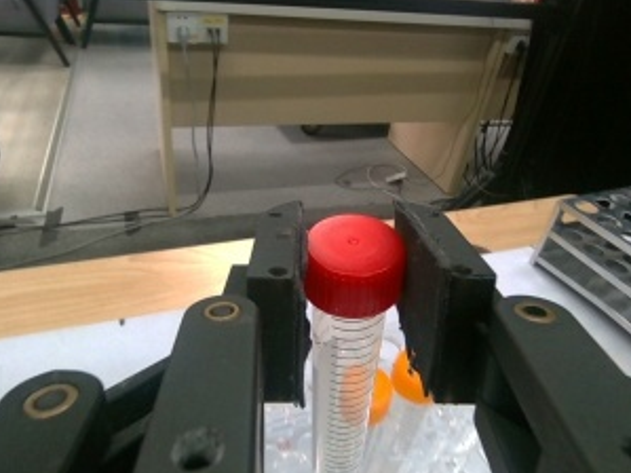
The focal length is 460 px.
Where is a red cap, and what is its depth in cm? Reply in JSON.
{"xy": [355, 248], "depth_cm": 9.8}
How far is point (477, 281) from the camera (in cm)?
7.7
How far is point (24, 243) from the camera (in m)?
1.43
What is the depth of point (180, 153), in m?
2.00
